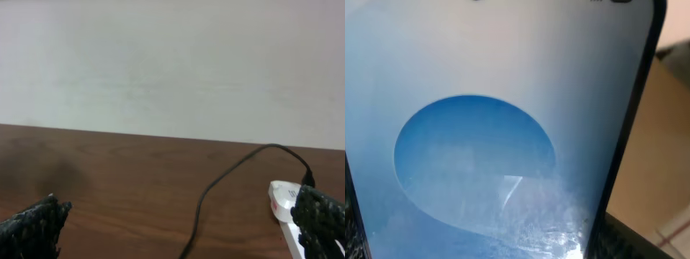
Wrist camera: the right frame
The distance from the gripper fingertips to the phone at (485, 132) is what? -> about 3.6 centimeters
